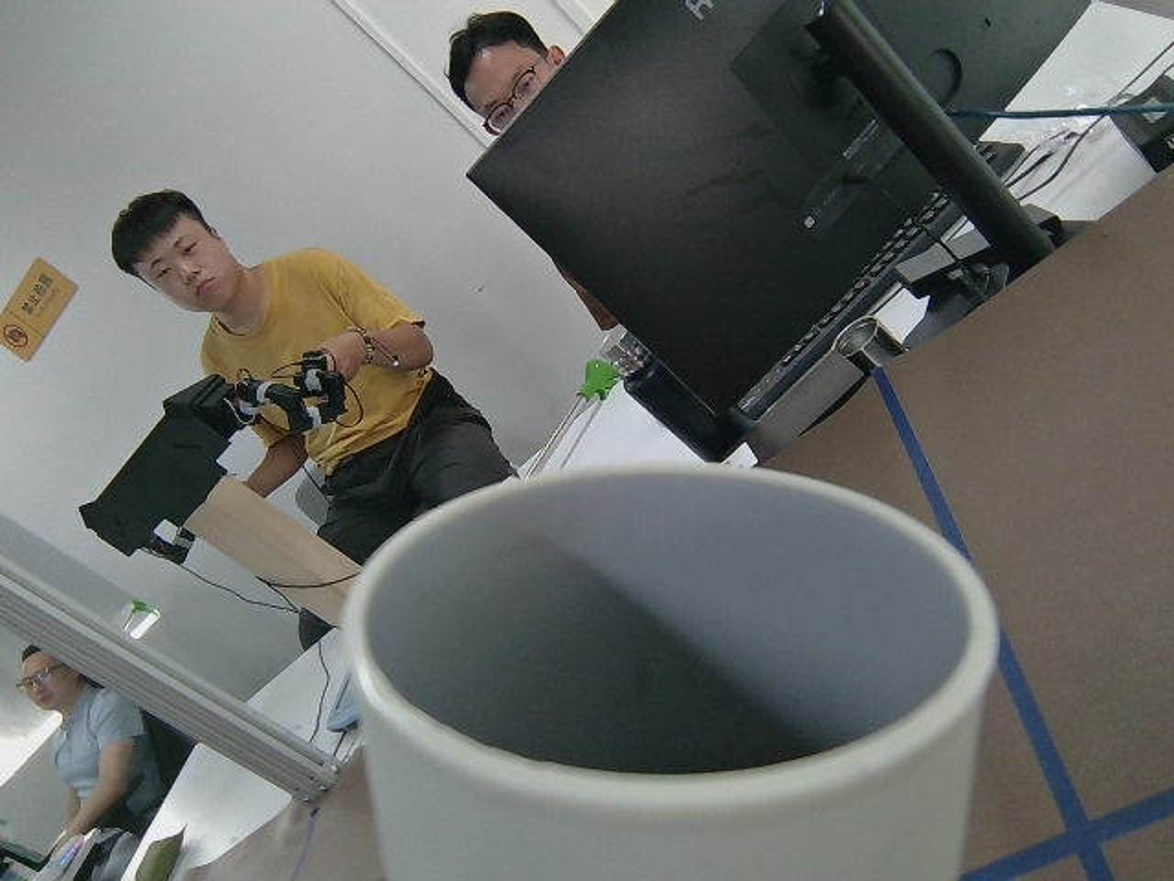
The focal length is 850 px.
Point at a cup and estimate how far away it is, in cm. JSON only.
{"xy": [674, 670], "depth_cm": 15.5}
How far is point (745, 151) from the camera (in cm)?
71.4
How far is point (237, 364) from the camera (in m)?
2.061
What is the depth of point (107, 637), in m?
0.901
